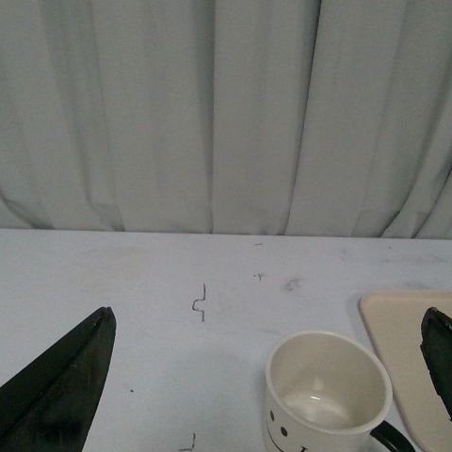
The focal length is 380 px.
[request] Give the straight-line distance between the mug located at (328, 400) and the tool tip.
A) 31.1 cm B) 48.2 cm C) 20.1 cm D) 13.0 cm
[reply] A) 31.1 cm
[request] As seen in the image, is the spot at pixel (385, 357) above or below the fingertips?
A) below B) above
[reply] A) below
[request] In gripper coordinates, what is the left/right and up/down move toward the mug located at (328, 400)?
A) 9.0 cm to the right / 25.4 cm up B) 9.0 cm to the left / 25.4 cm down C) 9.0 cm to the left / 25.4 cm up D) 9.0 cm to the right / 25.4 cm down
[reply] D) 9.0 cm to the right / 25.4 cm down
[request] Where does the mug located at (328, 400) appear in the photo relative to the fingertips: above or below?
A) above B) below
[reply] B) below
